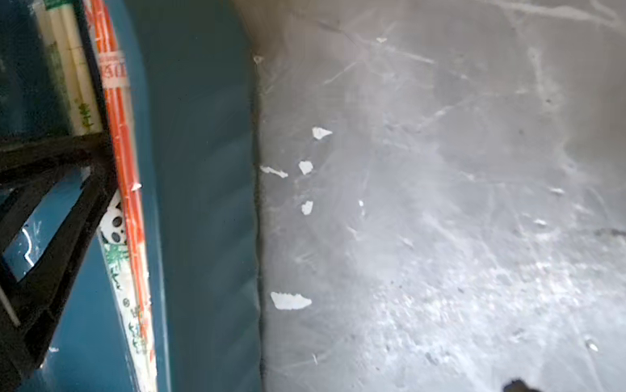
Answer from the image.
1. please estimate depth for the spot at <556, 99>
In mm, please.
Around 149 millimetres.
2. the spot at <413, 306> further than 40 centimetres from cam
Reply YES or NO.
NO.
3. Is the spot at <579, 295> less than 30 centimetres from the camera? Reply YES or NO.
YES.
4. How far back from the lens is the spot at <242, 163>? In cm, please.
Around 17.9 centimetres.
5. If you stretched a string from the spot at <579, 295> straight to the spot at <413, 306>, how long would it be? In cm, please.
Around 4.5 centimetres.
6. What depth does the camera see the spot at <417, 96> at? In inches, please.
Around 6.4 inches.
